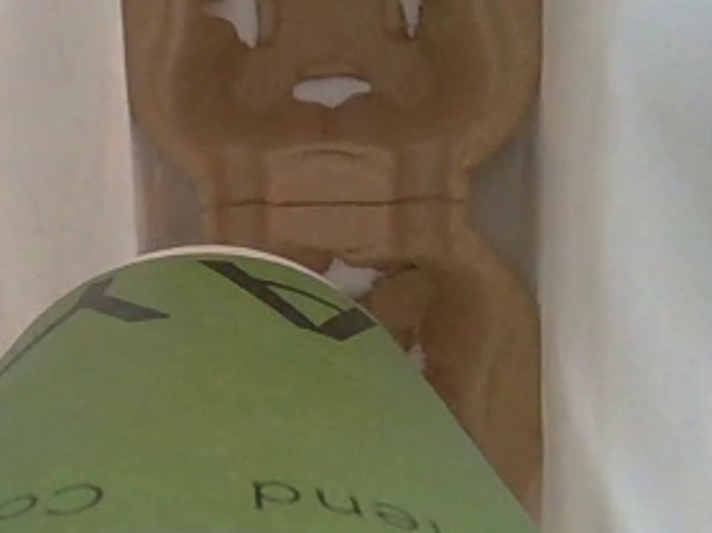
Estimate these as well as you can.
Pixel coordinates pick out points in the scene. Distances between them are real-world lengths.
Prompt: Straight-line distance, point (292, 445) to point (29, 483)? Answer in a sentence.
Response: It comes to 22 millimetres.

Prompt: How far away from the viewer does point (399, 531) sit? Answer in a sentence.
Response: That's 76 millimetres.

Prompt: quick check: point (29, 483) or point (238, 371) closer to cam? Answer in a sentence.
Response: That would be point (29, 483).

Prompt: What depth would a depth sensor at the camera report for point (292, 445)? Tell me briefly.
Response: Somewhere near 85 millimetres.

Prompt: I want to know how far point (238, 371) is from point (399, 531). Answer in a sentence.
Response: My estimate is 30 millimetres.

